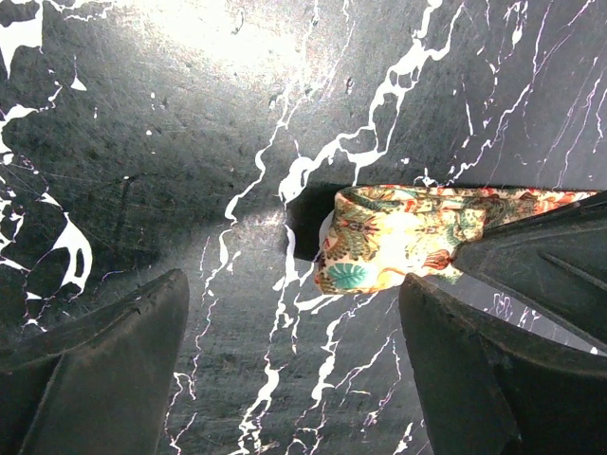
Can you see the counter? (yes/no)
yes
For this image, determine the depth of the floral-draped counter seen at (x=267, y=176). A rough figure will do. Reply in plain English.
This photo doesn't show any floral-draped counter.
Could you estimate how much farther the spot at pixel (x=506, y=88) is from the camera than the spot at pixel (x=332, y=20)? A rough figure will do. Reply in plain English.
Close to 53 millimeters.
Is the spot at pixel (x=483, y=289) out past 400 millimeters from the camera? (yes/no)
no
